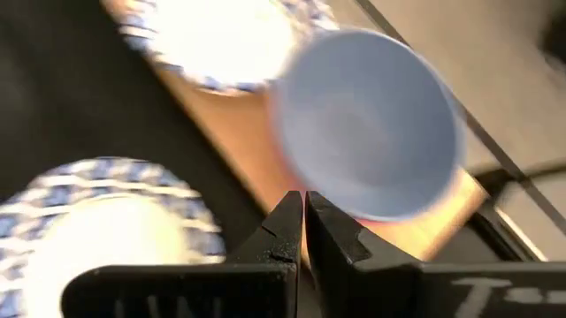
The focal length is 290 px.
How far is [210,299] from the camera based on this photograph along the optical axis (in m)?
0.035

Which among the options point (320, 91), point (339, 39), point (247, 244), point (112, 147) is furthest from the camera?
point (112, 147)

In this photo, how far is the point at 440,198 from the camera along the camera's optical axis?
202 millimetres

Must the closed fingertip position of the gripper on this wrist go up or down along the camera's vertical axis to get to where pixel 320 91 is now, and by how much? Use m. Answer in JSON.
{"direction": "up", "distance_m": 0.076}

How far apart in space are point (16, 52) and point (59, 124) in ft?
0.328

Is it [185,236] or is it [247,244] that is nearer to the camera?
[247,244]

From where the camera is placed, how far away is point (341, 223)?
0.256 ft

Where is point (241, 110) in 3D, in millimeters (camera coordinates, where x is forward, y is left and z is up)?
(284, 38, 47)

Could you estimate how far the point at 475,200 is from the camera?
1.066 feet

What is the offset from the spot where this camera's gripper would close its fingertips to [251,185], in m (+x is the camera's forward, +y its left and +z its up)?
(0.154, 0.037, -0.006)

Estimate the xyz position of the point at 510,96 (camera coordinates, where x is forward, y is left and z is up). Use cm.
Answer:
(163.5, -131.6, 35.6)

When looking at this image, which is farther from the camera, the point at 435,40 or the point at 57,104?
the point at 435,40

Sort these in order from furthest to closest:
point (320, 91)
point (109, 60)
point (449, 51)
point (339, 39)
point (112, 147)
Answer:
point (449, 51), point (109, 60), point (112, 147), point (320, 91), point (339, 39)

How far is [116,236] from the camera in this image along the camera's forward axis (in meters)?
0.265

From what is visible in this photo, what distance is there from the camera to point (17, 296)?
22.7 cm

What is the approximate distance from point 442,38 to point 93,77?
1.894 m

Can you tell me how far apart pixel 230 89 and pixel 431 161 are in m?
0.173

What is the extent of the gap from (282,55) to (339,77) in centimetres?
8.9

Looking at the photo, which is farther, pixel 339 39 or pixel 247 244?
pixel 339 39

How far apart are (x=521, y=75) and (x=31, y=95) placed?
88.39 inches

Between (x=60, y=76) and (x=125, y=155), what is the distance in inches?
4.62

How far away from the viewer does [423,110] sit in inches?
9.23

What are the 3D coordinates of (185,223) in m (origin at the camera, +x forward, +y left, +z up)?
(0.262, 0.087, -0.058)

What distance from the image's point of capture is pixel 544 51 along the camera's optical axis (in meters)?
1.807

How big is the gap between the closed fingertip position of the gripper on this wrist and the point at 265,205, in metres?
0.155

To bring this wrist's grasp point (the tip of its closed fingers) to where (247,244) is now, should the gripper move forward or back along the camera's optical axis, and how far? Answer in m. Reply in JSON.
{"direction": "back", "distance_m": 0.043}

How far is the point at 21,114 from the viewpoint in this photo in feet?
0.948
